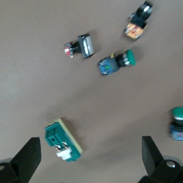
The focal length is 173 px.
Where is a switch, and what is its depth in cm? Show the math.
Position in the image: (64, 140)
Edge pixels: (49, 124), (75, 160)
Apparent span = sqrt((75 - 49)**2 + (160 - 124)**2) = 44 px
True span ~ 12.3 cm
Distance from the camera = focal length * true span / apparent span = 173 * 12.3 / 44 = 48.4 cm
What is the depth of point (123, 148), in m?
0.475
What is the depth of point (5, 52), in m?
0.429
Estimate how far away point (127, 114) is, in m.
0.442
